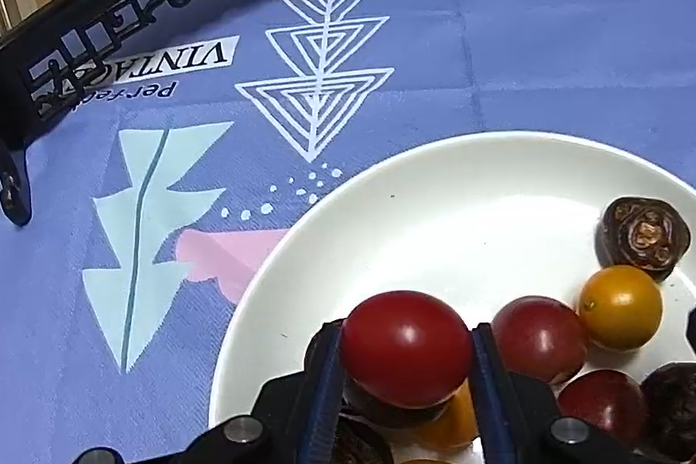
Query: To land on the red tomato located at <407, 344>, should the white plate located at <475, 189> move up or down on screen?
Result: Down
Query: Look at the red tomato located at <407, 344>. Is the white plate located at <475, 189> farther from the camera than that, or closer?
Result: Farther
